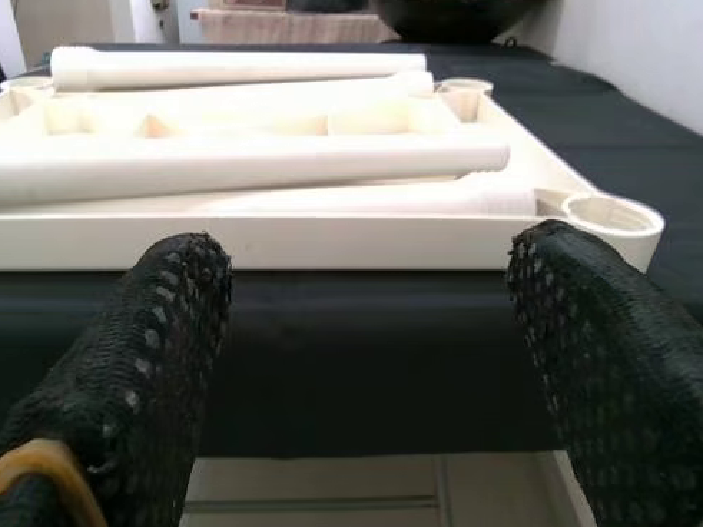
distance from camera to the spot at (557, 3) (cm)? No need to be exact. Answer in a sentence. The distance between the lens and the spot at (557, 3) is 102 cm.
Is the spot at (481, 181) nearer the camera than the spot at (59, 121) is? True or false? true
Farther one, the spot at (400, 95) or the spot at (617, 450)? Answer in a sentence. Of the spot at (400, 95) and the spot at (617, 450), the camera is farther from the spot at (400, 95).
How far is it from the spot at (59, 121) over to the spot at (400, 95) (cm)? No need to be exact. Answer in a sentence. The direct distance between the spot at (59, 121) and the spot at (400, 95) works out to 33 cm.
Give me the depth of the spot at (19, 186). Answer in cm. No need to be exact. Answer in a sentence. The distance from the camera to the spot at (19, 186) is 30 cm.
